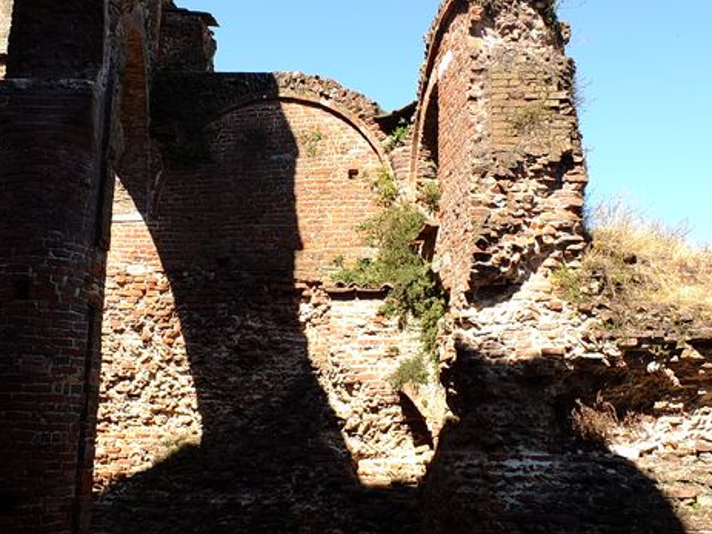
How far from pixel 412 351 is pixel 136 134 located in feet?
18.6

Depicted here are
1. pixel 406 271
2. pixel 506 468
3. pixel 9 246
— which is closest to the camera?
pixel 9 246

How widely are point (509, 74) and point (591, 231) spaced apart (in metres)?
2.14

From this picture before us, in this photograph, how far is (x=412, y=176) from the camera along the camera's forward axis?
1238 centimetres

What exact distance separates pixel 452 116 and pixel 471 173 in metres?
1.41

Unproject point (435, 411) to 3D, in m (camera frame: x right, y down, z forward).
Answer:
(1.03, 1.89, 10.29)

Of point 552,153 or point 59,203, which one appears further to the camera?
point 552,153

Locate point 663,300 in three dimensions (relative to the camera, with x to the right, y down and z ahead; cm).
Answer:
(340, 38, 892)

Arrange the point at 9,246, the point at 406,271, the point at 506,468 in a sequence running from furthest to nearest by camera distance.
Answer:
the point at 406,271 → the point at 506,468 → the point at 9,246

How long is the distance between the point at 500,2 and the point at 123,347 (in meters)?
7.25

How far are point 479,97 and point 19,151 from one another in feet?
18.0

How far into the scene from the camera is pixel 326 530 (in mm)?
10754

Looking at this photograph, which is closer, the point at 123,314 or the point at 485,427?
the point at 485,427

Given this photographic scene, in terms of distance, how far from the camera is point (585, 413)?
8.70 meters

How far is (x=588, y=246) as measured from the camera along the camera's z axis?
30.6 feet

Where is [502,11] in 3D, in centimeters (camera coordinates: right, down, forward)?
(181, -318, 990)

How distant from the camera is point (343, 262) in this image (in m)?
12.1

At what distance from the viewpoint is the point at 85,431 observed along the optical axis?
6794 mm

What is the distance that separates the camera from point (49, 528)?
20.4 feet

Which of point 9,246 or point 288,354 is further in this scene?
point 288,354

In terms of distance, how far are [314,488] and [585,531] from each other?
4.13 meters

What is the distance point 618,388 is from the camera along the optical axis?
8.76 metres

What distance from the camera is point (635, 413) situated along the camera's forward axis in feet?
28.8
